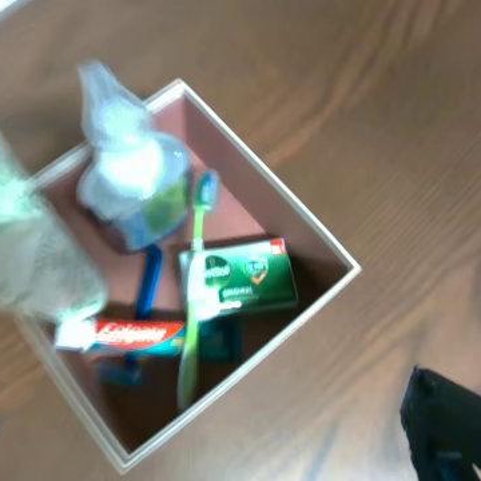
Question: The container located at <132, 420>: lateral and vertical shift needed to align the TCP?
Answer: Left by 44mm, down by 208mm.

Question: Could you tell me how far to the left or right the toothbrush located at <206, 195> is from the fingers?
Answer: Right by 14mm.

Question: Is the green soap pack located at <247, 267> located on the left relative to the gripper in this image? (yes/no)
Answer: No.

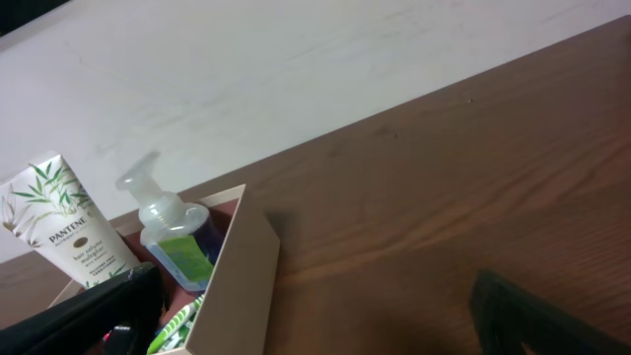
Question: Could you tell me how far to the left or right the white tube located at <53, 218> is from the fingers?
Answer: Left by 246mm.

